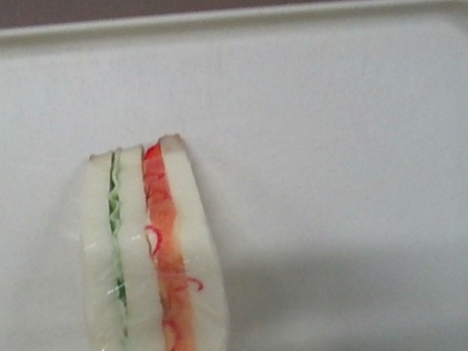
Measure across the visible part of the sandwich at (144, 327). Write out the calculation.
Actual span ~ 4.8 cm
Endpoints: (89, 334), (228, 319)
Span in the image = sqrt((228 - 89)**2 + (334 - 319)**2) = 140 px
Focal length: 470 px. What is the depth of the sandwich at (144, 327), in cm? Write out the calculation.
Depth = focal length * actual span / span in the image = 470 * 4.8 / 140 = 16.1 cm
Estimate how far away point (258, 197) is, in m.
0.23
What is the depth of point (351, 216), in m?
0.24
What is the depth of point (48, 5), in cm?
22.2
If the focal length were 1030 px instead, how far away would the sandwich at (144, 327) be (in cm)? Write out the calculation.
Depth = focal length * actual span / span in the image = 1030 * 4.8 / 140 = 35.3 cm
